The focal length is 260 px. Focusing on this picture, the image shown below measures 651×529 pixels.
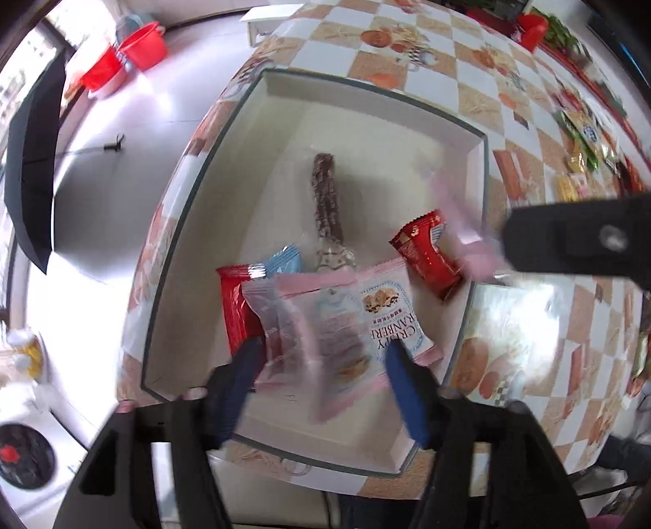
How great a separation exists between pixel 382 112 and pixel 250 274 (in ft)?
0.588

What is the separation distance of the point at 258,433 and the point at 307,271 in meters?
0.125

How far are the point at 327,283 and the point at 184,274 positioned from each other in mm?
110

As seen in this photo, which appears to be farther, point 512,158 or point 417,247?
point 512,158

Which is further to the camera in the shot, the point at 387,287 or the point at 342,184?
the point at 342,184

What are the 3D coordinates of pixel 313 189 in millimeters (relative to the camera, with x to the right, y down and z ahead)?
(-9, -55, 182)

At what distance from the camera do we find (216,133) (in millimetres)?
200

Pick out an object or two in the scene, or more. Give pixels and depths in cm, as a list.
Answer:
- brown chocolate stick (327, 194): 17.8 cm
- pink Crispy Cranberry packet (327, 340): 14.3 cm
- white box (368, 107): 19.6 cm
- blue packet (283, 261): 17.4 cm

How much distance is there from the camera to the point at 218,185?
185mm

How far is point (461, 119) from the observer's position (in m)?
0.210

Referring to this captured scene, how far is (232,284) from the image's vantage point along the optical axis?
0.166m

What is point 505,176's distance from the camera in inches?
7.93

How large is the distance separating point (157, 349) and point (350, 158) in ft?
0.700

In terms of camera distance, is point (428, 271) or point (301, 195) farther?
point (301, 195)

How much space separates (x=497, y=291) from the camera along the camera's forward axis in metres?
0.185

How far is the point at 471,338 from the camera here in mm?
180

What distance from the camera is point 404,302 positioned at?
16.0cm

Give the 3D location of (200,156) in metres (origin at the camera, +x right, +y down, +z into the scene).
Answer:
(-0.112, -0.100, 0.197)
